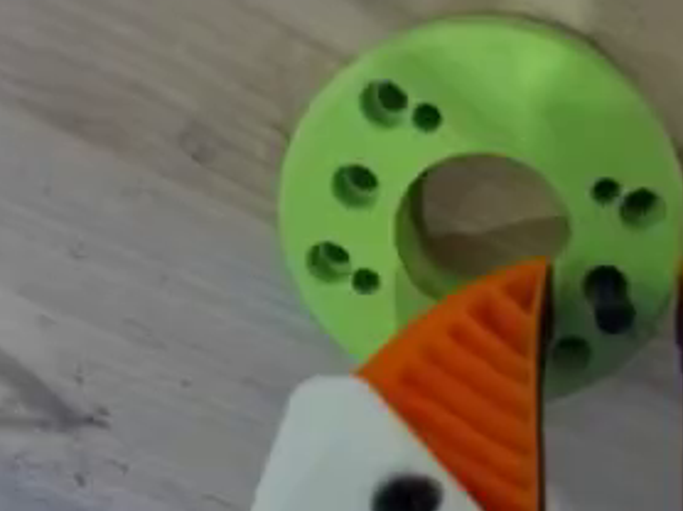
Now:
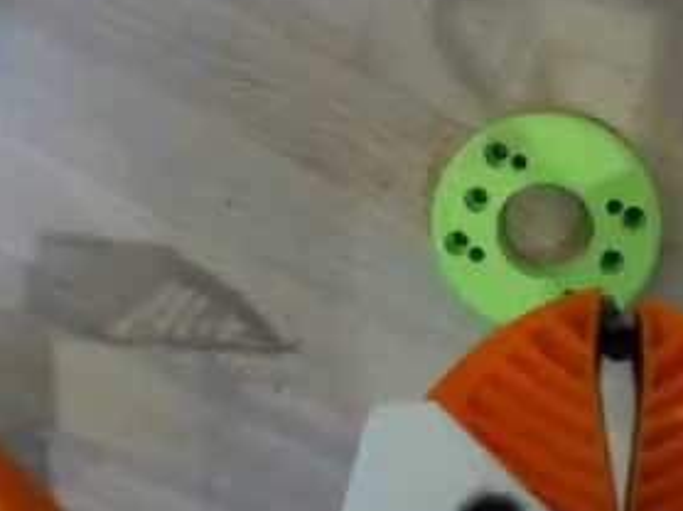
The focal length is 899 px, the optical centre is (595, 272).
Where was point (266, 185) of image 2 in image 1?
[2, 162]
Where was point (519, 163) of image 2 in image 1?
[429, 116]
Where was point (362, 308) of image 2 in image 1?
[196, 357]
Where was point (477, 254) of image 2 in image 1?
[367, 280]
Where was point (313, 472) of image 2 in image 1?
out of view
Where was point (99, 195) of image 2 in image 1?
out of view
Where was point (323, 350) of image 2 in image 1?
[142, 422]
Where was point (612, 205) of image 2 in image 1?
[603, 188]
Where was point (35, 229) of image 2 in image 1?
out of view
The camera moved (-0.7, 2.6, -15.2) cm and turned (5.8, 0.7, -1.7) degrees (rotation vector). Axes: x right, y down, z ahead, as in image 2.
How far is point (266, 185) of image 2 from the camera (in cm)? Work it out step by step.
In image 1: (2, 162)
Lens distortion: small
Corrected for the turn = (2, 162) rotated by (-5.8, -0.7, 1.7) degrees = (-7, 235)
Disparity in x = -7 - 266 = -273 px
Pixels from centre = -7 - 595 = -602 px
Depth = (focal length * move right - pixels from centre * move ahead) / disparity = (899 * (-0.7) - (-602) * (-15.2)) / (-273) = (-629.3 - 9150.4) / (-273) = -9779.7 / (-273) = 35.8 cm
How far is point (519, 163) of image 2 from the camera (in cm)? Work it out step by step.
In image 1: (429, 116)
Lens distortion: small
Corrected for the turn = (429, 116) rotated by (-5.8, -0.7, 1.7) degrees = (423, 203)
Disparity in x = 423 - 519 = -96 px
Pixels from centre = 423 - 595 = -172 px
Depth = (focal length * move right - pixels from centre * move ahead) / disparity = (899 * (-0.7) - (-172) * (-15.2)) / (-96) = (-629.3 - 2614.4) / (-96) = -3243.7 / (-96) = 33.8 cm
